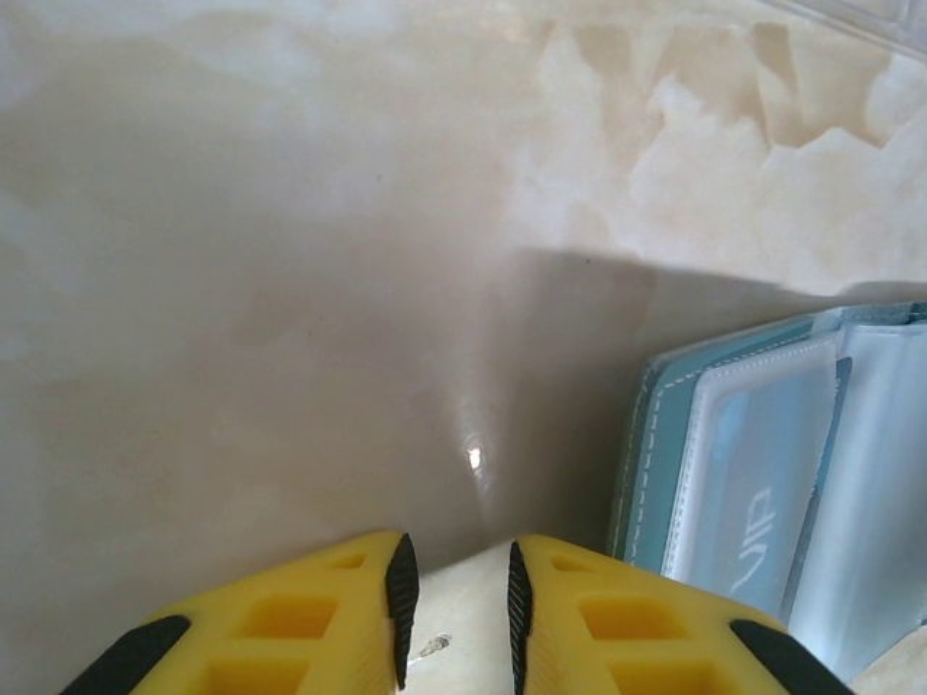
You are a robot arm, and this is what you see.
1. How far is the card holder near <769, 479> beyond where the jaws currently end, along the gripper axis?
1.5 centimeters more.
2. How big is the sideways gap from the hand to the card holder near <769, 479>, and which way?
Something like 5.8 centimeters right.
